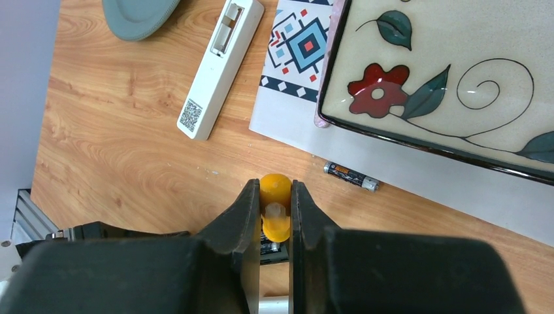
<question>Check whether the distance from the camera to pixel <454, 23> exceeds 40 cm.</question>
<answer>no</answer>
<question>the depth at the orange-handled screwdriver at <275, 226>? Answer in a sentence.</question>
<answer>The z-distance from the camera to the orange-handled screwdriver at <275, 226> is 14 cm.</answer>
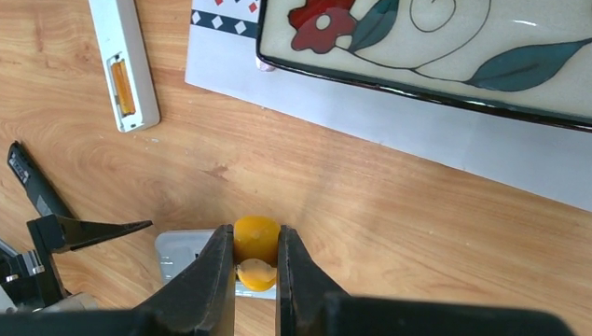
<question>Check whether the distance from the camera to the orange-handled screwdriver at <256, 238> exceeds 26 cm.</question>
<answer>no</answer>
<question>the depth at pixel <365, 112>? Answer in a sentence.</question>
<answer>The z-distance from the camera to pixel <365, 112> is 24 cm.</answer>
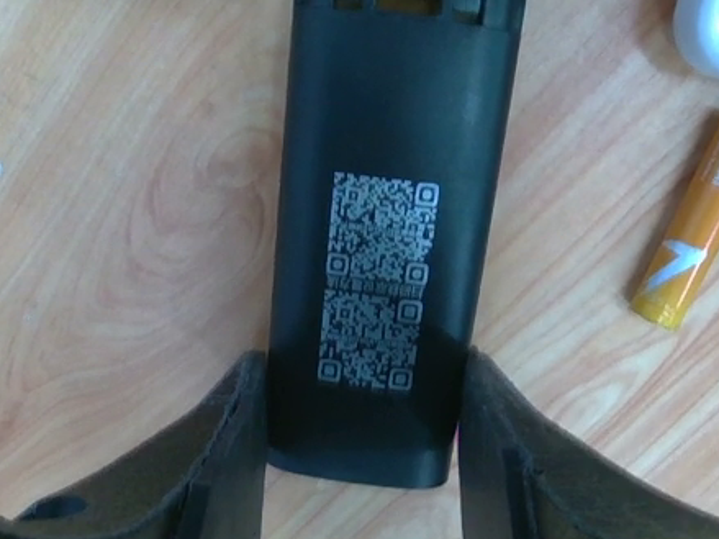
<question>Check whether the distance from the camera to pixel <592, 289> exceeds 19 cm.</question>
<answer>no</answer>
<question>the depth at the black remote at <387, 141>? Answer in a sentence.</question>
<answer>The z-distance from the camera to the black remote at <387, 141> is 12 cm.</answer>
